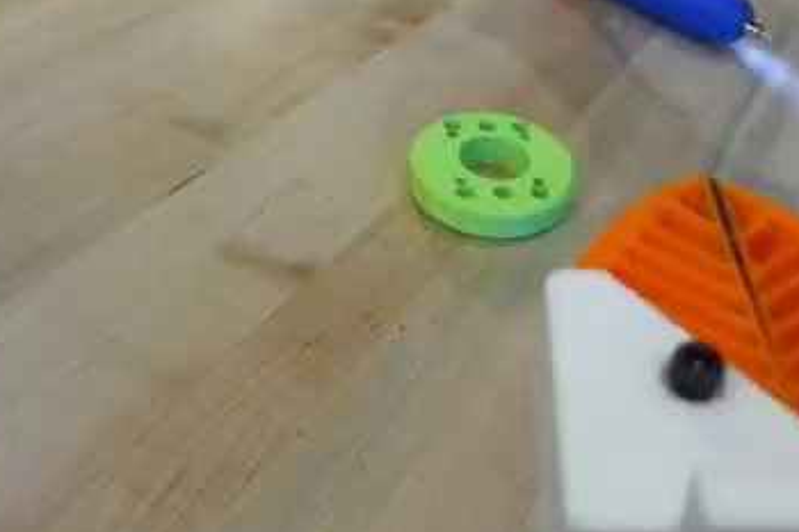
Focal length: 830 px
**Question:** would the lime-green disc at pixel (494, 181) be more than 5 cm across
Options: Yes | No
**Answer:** Yes

